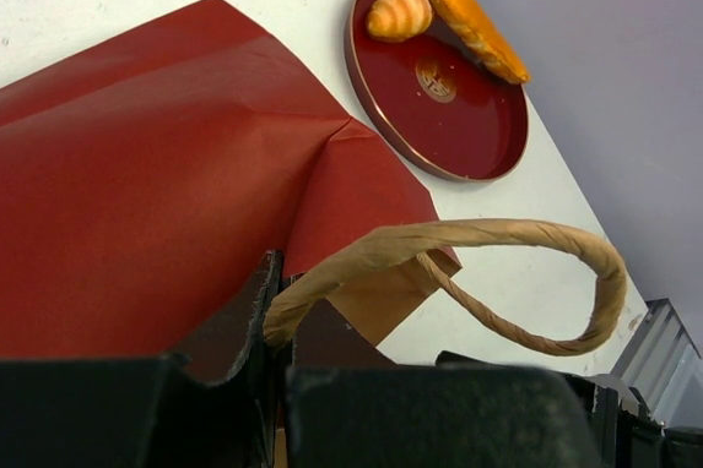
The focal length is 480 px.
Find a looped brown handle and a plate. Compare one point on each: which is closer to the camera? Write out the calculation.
Looped brown handle: at (385, 248), depth ~ 8.5 cm
Plate: at (450, 118), depth ~ 60.7 cm
Compare the depths: 8.5 < 60.7
Closer: looped brown handle
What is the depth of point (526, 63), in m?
0.766
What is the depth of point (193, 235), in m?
0.156
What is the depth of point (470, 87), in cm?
65.3
